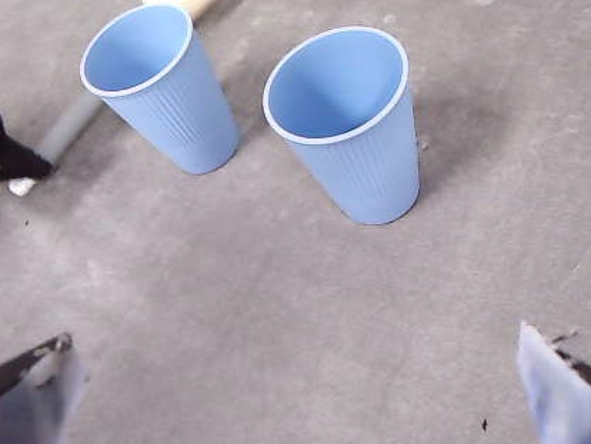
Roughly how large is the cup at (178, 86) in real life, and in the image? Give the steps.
Real span ≈ 12.1 cm
Edges: (105, 24), (239, 138)
Span in pixels = √((239 - 105)² + (138 - 24)²) = 176 px
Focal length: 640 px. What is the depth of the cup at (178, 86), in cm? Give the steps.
Depth = focal length × real span / span in pixels = 640 × 12.1 / 176 = 44.0 cm
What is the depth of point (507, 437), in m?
0.33
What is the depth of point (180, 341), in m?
0.43
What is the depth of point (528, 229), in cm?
38.5
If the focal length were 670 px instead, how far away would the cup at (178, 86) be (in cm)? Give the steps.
Depth = focal length × real span / span in pixels = 670 × 12.1 / 176 = 46.1 cm
